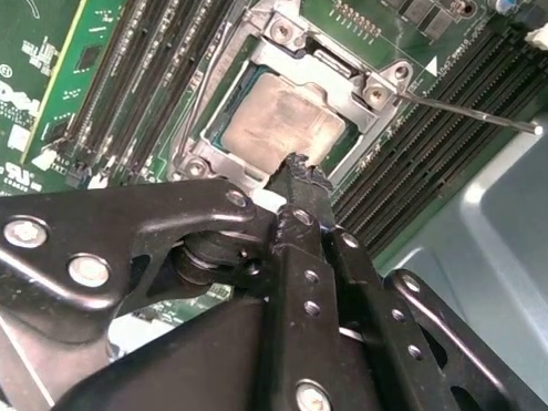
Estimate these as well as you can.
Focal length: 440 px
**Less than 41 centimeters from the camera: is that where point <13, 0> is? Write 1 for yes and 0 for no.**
1

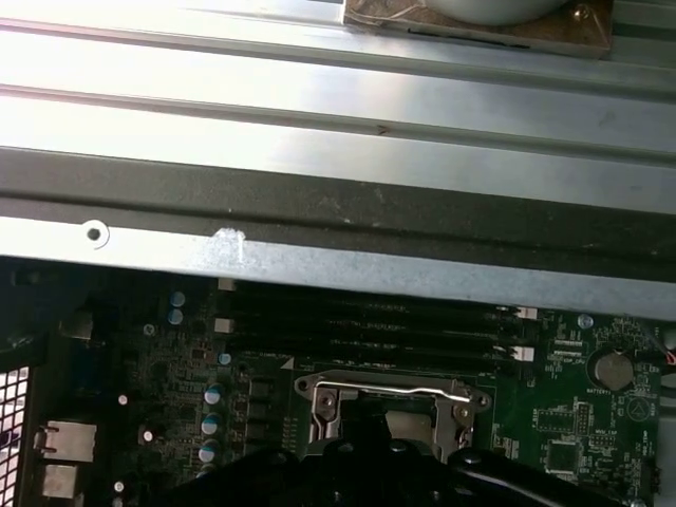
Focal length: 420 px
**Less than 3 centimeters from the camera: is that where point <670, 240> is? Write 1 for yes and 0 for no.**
0

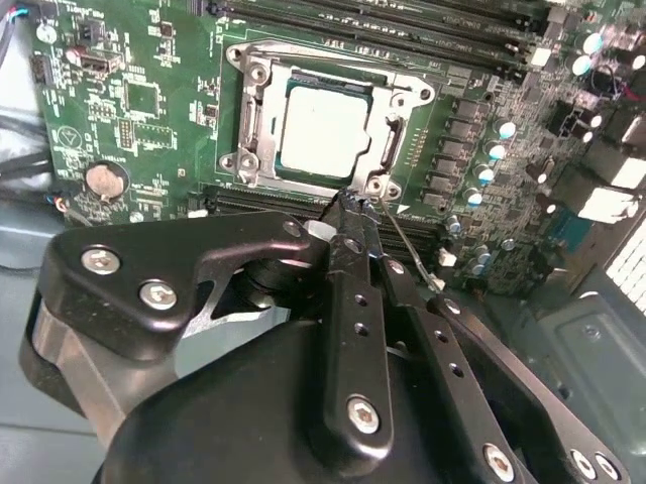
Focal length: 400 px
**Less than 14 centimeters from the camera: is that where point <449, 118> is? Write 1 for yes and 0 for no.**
0

